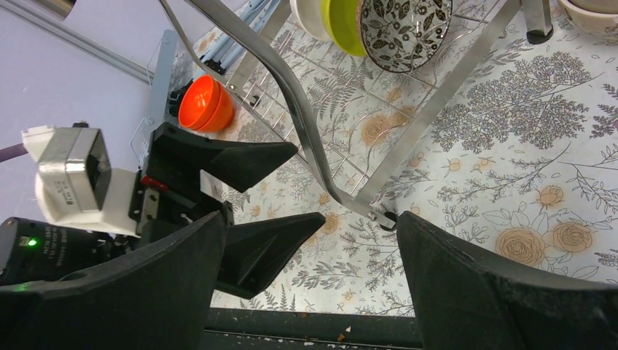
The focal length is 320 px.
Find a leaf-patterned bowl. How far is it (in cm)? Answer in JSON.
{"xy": [402, 25], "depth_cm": 38.1}
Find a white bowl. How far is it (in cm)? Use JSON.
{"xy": [597, 23], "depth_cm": 26.3}
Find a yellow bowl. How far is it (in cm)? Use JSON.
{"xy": [346, 32], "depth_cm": 38.7}
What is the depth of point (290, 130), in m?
0.538
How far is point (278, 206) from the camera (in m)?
0.504
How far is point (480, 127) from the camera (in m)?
0.347
